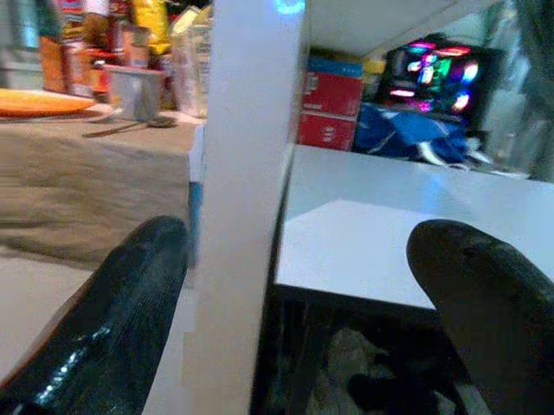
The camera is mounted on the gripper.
Is pixel (483,311) less than 14 cm out from the lens? Answer: Yes.
I'm checking: the white post at (247,174) further than 94 cm from the camera? Answer: No.
Give the 3D distance separating pixel (526,333) and the white post at (247,174). Answer: About 36.2 cm.
